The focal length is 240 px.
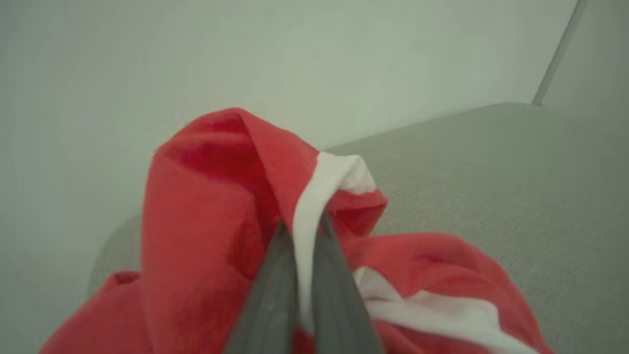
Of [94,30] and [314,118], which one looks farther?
[314,118]

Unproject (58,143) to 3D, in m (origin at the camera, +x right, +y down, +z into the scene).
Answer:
(-0.303, -0.061, 0.266)

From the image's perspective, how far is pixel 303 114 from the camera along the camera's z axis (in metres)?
0.404

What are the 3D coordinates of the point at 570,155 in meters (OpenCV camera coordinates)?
(0.358, -0.057, 0.322)

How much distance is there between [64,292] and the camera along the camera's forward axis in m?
0.366

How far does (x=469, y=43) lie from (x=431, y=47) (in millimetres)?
110

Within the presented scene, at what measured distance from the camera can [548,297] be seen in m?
0.171

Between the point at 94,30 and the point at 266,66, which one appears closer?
the point at 94,30

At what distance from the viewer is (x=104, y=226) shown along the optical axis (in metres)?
0.344

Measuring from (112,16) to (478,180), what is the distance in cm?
43.4

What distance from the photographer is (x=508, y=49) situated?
1.786 ft

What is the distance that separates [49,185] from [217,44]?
10.82 inches

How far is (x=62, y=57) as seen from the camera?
229mm

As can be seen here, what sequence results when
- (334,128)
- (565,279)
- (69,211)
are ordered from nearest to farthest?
(565,279), (69,211), (334,128)

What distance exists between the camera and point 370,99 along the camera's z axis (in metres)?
0.448

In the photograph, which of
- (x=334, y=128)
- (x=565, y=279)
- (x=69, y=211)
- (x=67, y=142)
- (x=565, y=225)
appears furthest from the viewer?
(x=334, y=128)

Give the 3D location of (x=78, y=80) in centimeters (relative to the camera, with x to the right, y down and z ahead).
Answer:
(-25.9, -12.5, 24.6)

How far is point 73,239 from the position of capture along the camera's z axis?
33.2 centimetres

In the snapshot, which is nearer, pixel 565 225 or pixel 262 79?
pixel 565 225

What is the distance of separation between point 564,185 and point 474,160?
100mm

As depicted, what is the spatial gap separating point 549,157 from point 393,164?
222 mm

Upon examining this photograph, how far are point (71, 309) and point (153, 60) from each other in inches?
17.29

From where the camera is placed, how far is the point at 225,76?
0.316 m
